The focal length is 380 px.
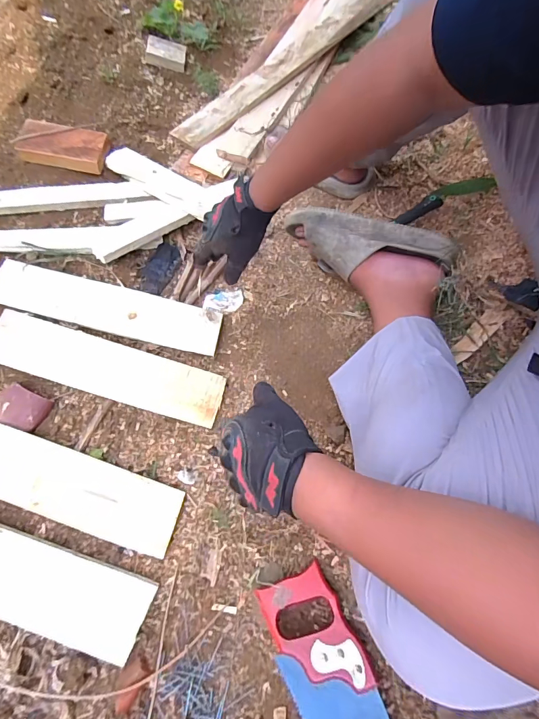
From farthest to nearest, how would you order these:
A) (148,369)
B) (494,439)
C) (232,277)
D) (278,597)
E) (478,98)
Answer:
1. (148,369)
2. (232,277)
3. (278,597)
4. (494,439)
5. (478,98)

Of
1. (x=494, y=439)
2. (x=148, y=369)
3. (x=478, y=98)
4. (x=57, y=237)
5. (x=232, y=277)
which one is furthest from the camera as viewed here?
(x=57, y=237)

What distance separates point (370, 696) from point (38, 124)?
1.122 m

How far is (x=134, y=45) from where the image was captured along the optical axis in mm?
1004

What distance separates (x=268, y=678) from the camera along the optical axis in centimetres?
52.8

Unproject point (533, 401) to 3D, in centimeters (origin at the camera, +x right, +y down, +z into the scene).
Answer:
(28.5, 4.0, 40.1)

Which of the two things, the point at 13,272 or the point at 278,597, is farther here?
the point at 13,272

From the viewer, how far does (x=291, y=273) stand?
752 millimetres

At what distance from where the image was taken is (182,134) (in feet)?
2.897

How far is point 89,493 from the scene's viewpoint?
1.994 ft

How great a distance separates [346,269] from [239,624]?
52.4 cm

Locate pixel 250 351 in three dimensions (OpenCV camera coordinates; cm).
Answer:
(-3.0, -2.5, 70.1)

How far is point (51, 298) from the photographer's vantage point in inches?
27.00

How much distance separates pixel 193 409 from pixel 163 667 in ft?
1.068

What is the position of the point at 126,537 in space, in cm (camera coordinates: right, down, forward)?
(-19.9, 24.3, 59.5)

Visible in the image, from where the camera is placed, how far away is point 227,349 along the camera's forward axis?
2.351 feet

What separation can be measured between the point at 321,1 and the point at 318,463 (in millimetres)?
1498

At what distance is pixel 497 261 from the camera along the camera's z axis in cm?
60.5

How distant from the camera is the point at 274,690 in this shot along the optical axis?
52.1 centimetres

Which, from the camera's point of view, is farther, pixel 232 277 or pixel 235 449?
pixel 232 277

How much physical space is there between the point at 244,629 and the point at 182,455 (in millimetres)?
244

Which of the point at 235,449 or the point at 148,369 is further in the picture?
the point at 148,369

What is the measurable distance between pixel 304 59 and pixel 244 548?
1163mm
